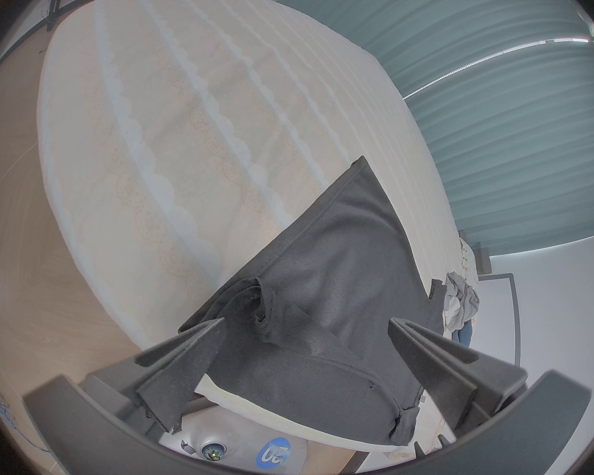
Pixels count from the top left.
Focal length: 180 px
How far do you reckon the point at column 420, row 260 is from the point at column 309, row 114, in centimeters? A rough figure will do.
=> 40 centimeters
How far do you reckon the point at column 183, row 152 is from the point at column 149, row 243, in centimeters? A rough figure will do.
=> 7 centimeters
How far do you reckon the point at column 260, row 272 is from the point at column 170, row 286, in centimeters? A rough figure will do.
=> 7 centimeters
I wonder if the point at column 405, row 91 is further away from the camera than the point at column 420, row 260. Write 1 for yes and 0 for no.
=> 1
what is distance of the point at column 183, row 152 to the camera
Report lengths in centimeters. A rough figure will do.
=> 12 centimeters
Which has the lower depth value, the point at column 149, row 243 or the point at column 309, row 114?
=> the point at column 149, row 243
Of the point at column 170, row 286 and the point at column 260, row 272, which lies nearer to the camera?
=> the point at column 170, row 286
